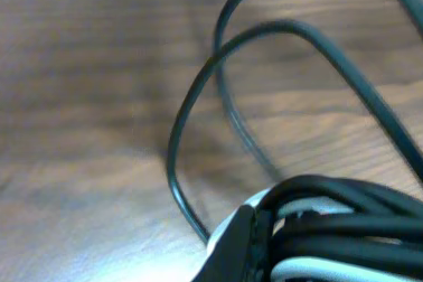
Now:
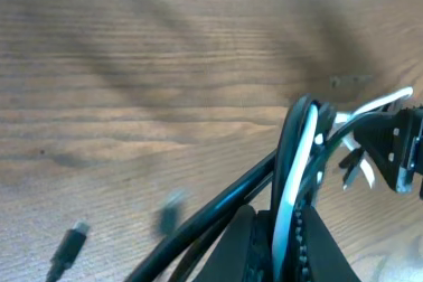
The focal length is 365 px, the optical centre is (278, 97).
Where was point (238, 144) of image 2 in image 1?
[332, 151]
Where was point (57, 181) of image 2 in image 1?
[32, 235]
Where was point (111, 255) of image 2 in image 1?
out of view
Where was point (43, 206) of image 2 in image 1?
[8, 280]
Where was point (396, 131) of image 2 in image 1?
moved
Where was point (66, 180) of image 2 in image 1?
[48, 232]
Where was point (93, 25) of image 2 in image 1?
out of view
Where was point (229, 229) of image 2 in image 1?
on the gripper
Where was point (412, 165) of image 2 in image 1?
moved
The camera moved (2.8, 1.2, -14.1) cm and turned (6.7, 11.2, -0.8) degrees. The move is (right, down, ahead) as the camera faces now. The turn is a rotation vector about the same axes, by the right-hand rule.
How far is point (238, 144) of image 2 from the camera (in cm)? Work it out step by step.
In image 1: (332, 151)
Lens distortion: small
Without the rotation = (332, 151) rotated by (-6.7, -11.2, 0.8) degrees = (260, 195)
Disparity in y = 195 - 144 = 51 px
Pixels from centre = 195 - 97 = 98 px
Depth = (focal length × move down - pixels from centre × move ahead) / disparity = (365 × 1.2 - 98 × (-14.1)) / 51 = (438 - (-1381.8)) / 51 = 1819.8 / 51 = 35.7 cm
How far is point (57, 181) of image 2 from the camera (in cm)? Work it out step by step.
In image 1: (32, 235)
Lens distortion: small
Without the rotation = (32, 235) rotated by (-6.7, -11.2, 0.8) degrees = (-113, 313)
Disparity in x = -113 - 57 = -170 px
Pixels from centre = -113 - 278 = -391 px
Depth = (focal length × move right - pixels from centre × move ahead) / disparity = (365 × 2.8 - (-391) × (-14.1)) / (-170) = (1022 - 5513.1) / (-170) = -4491.1 / (-170) = 26.4 cm
